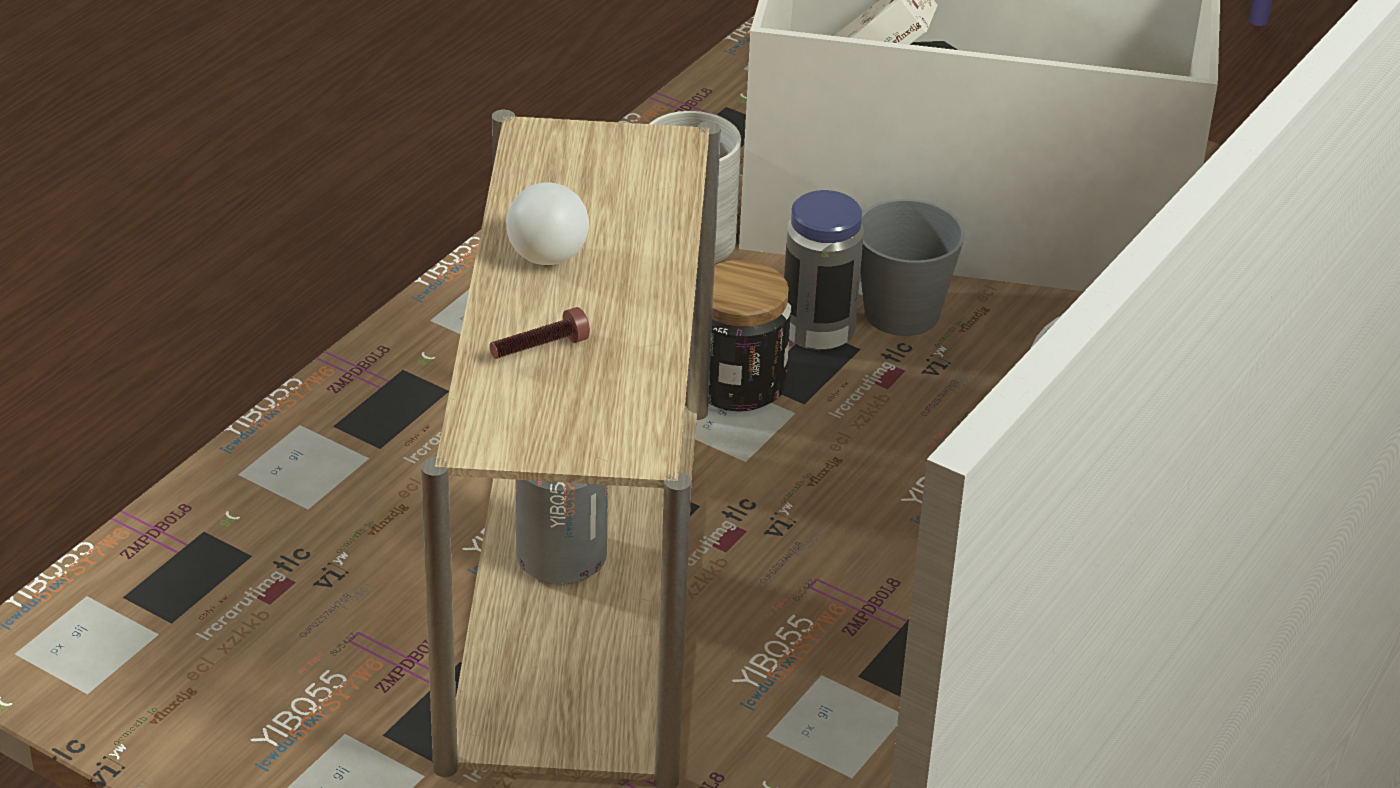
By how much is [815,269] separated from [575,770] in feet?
1.700

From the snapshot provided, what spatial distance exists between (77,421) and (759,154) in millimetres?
1246

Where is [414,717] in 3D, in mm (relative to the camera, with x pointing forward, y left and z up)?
(1940, 201, -228)

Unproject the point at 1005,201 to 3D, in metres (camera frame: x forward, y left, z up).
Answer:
(2.316, -0.257, 0.162)

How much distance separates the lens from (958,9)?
2499 millimetres

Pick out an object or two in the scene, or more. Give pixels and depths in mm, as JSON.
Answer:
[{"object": "jar", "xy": [748, 335], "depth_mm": 2162}, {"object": "bolt", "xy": [545, 334], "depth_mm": 1817}]

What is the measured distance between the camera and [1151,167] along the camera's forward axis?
7.453 ft

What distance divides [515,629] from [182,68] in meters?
2.057

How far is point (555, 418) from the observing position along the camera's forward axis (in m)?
1.773

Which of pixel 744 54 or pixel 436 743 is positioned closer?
pixel 436 743

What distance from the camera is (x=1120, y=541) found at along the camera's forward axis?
1515 mm

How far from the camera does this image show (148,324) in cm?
341.3

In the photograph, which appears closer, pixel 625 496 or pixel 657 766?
pixel 657 766

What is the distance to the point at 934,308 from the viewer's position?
2.290 meters

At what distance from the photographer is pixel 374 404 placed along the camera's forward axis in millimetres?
2209

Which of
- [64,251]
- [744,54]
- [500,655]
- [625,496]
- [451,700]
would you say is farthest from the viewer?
[64,251]

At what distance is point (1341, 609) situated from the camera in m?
2.131

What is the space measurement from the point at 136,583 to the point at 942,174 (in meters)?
0.751
